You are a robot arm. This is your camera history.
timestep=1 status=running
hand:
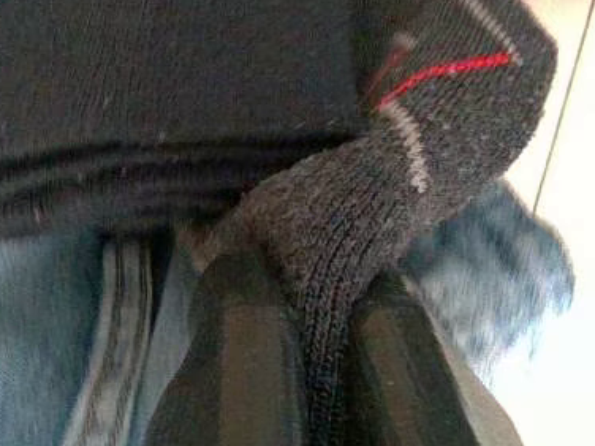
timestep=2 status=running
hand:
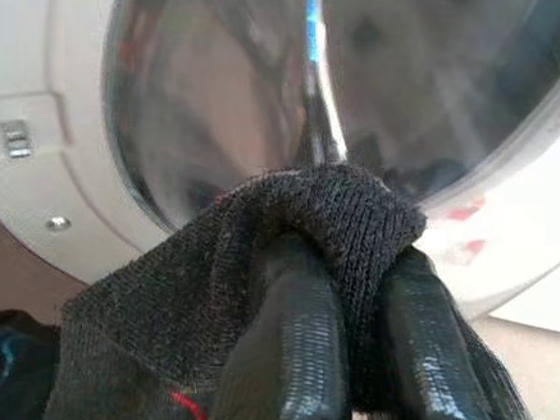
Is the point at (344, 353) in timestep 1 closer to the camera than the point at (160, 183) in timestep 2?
Yes

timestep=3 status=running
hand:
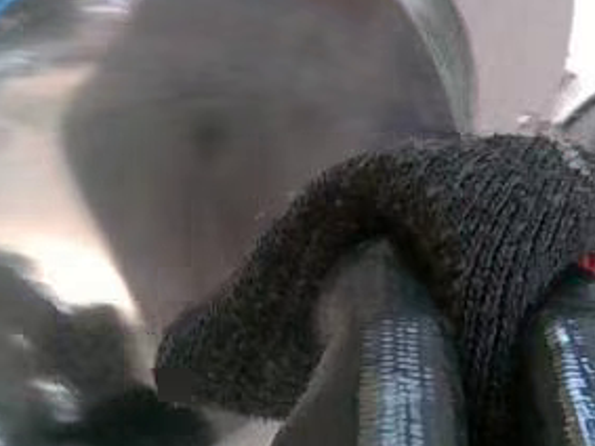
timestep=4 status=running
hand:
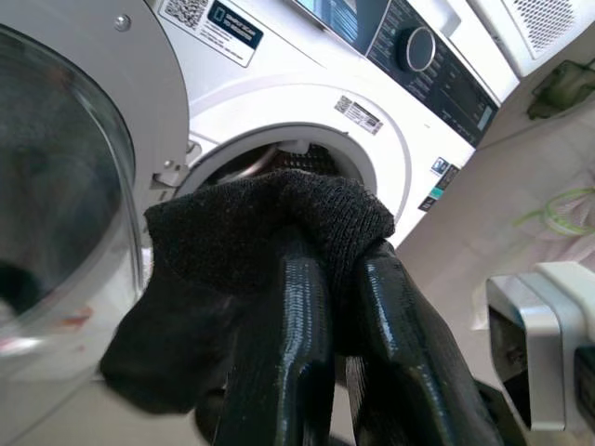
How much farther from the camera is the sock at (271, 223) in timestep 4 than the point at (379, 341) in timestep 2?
1.3 inches

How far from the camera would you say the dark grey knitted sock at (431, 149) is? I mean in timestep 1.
Approximately 3.6 inches

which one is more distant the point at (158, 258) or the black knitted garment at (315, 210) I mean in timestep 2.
The point at (158, 258)

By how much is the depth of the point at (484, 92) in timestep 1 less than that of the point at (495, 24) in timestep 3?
9.7 inches

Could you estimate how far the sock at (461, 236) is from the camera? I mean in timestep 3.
Approximately 3.1 inches

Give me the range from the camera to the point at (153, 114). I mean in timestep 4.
Approximately 12.6 inches

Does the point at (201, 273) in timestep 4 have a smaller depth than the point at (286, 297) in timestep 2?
No

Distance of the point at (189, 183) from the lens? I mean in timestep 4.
Approximately 17.9 inches

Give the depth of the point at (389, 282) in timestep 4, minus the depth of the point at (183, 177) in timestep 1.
-1.3 inches

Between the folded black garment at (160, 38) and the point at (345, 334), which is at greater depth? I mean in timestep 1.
The folded black garment at (160, 38)

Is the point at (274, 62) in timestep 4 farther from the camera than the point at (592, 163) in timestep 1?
No

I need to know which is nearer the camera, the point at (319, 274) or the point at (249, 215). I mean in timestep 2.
The point at (319, 274)

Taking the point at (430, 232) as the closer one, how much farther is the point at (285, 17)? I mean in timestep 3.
Approximately 7.2 inches

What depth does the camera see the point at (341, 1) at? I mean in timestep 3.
Approximately 10.9 inches

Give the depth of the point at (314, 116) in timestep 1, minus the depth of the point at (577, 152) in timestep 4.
-22.0 inches

